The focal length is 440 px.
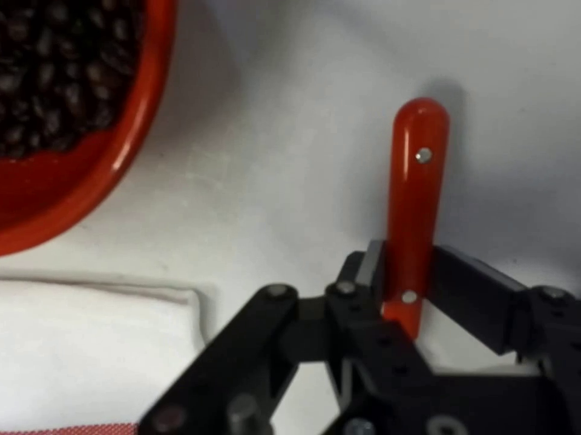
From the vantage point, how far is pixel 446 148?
0.141 metres

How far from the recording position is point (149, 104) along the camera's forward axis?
113mm

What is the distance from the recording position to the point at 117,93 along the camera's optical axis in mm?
158

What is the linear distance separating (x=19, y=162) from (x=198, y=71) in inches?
3.02

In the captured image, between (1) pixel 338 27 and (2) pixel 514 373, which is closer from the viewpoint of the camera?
(2) pixel 514 373

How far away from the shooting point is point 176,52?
6.35 inches

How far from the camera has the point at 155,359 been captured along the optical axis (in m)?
0.207

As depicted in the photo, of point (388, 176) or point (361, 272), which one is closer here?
point (361, 272)

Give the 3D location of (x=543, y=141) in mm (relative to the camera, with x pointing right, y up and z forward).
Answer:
(88, 27, 149)

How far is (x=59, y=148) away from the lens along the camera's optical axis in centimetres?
16.7

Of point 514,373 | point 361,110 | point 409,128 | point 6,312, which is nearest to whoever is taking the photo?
point 514,373

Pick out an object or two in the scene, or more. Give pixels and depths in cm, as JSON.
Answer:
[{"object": "bowl", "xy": [134, 132], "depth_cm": 11.5}, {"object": "knife", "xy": [413, 206], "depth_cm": 14.5}]

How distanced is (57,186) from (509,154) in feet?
0.521

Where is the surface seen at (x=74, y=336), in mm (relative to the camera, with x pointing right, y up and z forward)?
(-98, -54, 211)

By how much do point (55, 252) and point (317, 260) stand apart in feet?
0.384

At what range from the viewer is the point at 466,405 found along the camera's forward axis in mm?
79

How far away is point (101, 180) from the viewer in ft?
0.403

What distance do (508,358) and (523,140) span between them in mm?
87
